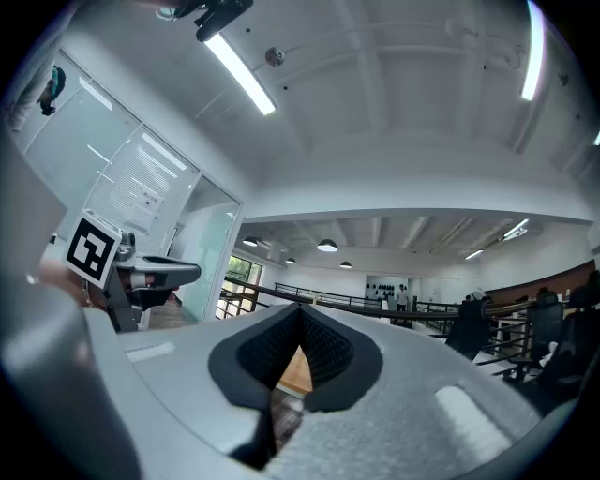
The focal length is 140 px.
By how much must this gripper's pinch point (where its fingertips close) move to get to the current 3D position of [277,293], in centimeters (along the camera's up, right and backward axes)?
(-74.1, -29.0, -169.2)

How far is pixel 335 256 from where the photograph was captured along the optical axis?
7181 millimetres

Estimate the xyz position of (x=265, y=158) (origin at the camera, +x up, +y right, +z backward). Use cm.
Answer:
(172.2, -78.3, -295.8)

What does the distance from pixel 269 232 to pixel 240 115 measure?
523.1 centimetres

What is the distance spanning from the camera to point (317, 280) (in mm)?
7132

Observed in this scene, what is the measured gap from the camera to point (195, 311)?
1.90m

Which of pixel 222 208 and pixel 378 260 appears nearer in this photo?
pixel 222 208

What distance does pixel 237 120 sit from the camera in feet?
6.86

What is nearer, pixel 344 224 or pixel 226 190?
pixel 226 190

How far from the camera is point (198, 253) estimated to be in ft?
7.54

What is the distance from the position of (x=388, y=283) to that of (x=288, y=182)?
22.678 feet

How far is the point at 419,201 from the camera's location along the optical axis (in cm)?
138.5

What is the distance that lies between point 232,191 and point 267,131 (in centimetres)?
133.2

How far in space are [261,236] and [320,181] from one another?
488.1cm

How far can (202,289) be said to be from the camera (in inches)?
78.89

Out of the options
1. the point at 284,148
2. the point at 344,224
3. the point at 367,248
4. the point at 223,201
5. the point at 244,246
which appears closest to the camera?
the point at 223,201

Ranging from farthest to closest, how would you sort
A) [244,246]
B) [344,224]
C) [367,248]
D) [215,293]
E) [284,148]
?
[367,248] > [244,246] > [344,224] > [284,148] > [215,293]

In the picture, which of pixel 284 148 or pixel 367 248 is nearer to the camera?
pixel 284 148

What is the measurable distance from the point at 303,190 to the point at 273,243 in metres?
3.62

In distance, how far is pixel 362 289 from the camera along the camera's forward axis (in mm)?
6203

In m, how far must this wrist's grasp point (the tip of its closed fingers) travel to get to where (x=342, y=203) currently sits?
1.88

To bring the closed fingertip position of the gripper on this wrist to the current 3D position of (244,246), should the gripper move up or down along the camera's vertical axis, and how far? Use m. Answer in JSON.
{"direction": "down", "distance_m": 0.445}

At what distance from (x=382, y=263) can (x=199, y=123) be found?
7.92 meters

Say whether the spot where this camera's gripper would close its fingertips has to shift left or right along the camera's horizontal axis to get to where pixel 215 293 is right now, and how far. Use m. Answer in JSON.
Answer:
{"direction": "left", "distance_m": 1.379}

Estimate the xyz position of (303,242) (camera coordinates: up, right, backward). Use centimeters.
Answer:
(-41.1, 16.2, -743.4)

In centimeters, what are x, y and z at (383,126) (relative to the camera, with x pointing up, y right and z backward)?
(184.0, 141.9, -184.7)

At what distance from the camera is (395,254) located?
6059 mm
